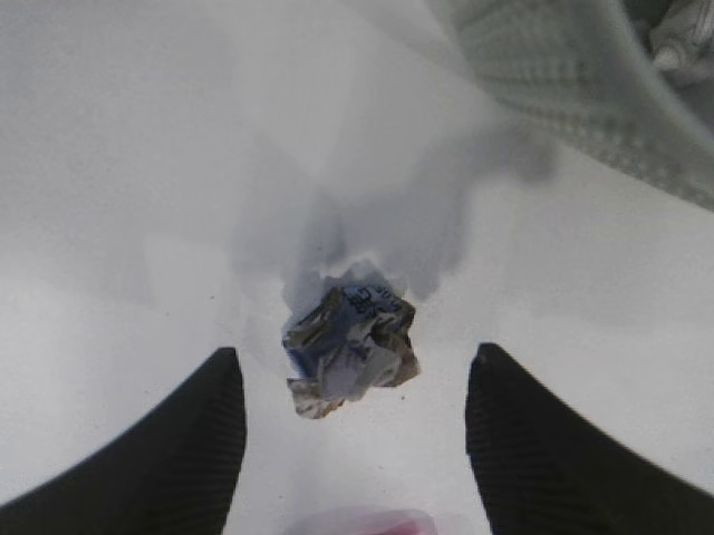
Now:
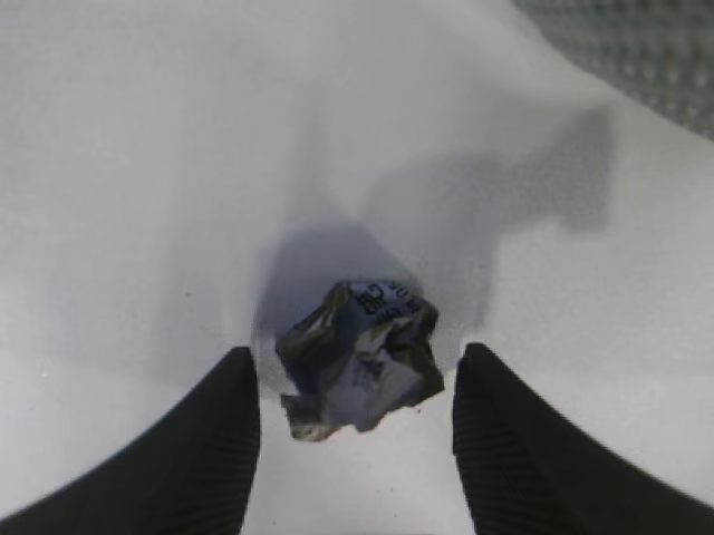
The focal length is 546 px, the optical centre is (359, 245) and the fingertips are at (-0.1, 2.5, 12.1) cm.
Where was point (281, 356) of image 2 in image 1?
[287, 346]
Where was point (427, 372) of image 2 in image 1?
[404, 355]
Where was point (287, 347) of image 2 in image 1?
[291, 339]
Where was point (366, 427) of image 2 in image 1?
[356, 397]
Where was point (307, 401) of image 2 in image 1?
[308, 383]
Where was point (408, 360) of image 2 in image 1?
[389, 346]
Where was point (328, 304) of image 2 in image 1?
[325, 304]
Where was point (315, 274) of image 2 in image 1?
[315, 281]
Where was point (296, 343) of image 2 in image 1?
[299, 336]
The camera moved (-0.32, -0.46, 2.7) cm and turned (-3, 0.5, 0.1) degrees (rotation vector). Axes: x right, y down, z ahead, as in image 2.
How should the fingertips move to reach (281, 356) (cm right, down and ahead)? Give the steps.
Same point in image 1: (287, 346)
Lens distortion: small
With the camera's turn undone = (287, 346) rotated by (3, -0.5, -0.1) degrees = (283, 317)
Shift in y = 317 - 356 = -39 px
Pixels from centre = 317 - 245 = 72 px
Depth = (focal length * move down - pixels from centre * move ahead) / shift = (546 * (-0.46) - 72 * 2.7) / (-39) = (-251.16 - 194.4) / (-39) = -445.56 / (-39) = 11.4 cm
Right of the camera = (x - centre x) * depth / focal length = (281 - 359) * 11.4 / 546 = -1.6 cm
Down from the camera = (y - centre y) * depth / focal length = (356 - 245) * 11.4 / 546 = 2.3 cm
Offset = (right, down, depth) - fingertips = (-1.6, 2.3, 11.4) - (-0.1, 2.5, 12.1) = (-1.5, -0.2, -0.7) cm
Would closing now pinch that exact spot? yes
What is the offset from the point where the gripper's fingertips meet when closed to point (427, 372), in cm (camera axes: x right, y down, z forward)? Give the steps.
Same point in image 1: (404, 355)
Lens distortion: small
With the camera's turn undone = (404, 355) rotated by (3, -0.5, -0.1) degrees = (399, 325)
Shift in y = 325 - 372 = -47 px
Pixels from centre = 325 - 245 = 80 px
Depth = (focal length * move down - pixels from centre * move ahead) / shift = (546 * (-0.46) - 80 * 2.7) / (-47) = (-251.16 - 216) / (-47) = -467.16 / (-47) = 9.9 cm
Right of the camera = (x - centre x) * depth / focal length = (427 - 359) * 9.9 / 546 = 1.2 cm
Down from the camera = (y - centre y) * depth / focal length = (372 - 245) * 9.9 / 546 = 2.3 cm
Offset = (right, down, depth) - fingertips = (1.2, 2.3, 9.9) - (-0.1, 2.5, 12.1) = (1.3, -0.2, -2.2) cm
Would closing now pinch that exact spot? maybe
